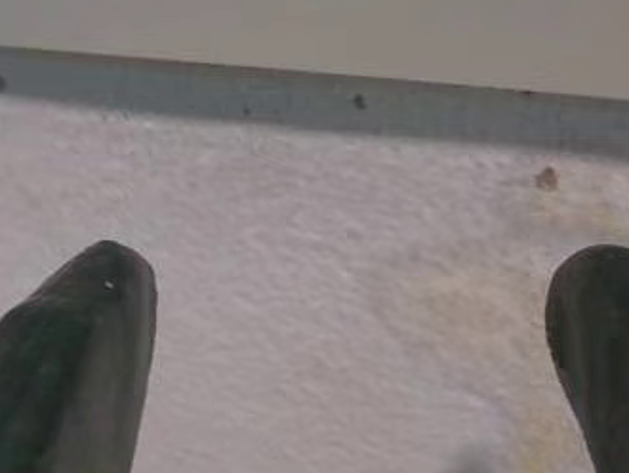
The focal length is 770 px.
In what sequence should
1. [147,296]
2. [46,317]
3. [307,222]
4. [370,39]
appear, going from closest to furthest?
[46,317]
[147,296]
[370,39]
[307,222]

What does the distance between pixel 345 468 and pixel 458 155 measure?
0.076 meters

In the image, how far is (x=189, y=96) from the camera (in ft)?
0.481

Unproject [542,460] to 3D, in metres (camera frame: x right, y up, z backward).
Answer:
(0.043, -0.042, -0.147)

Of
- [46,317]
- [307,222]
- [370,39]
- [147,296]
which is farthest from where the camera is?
[307,222]

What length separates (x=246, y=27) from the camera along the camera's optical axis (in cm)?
13.6

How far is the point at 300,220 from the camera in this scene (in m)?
0.149

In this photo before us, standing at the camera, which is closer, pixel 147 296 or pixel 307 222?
pixel 147 296

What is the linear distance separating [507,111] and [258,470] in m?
0.103

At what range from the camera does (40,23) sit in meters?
0.153

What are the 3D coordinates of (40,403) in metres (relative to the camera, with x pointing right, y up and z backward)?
(-0.023, -0.014, -0.063)

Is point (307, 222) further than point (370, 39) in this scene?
Yes

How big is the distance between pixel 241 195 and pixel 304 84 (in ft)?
0.089

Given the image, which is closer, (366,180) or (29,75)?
(366,180)

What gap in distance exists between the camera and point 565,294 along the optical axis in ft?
0.324

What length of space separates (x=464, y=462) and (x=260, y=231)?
0.201 feet

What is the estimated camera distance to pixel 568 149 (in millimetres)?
123

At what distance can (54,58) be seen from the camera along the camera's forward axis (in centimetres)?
15.7

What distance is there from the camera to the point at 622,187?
0.123m

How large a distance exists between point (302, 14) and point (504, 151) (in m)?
0.040

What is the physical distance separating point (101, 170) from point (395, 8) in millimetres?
75

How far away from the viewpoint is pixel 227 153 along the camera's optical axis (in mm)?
149

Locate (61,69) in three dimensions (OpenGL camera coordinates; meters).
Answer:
(-0.052, 0.034, -0.157)
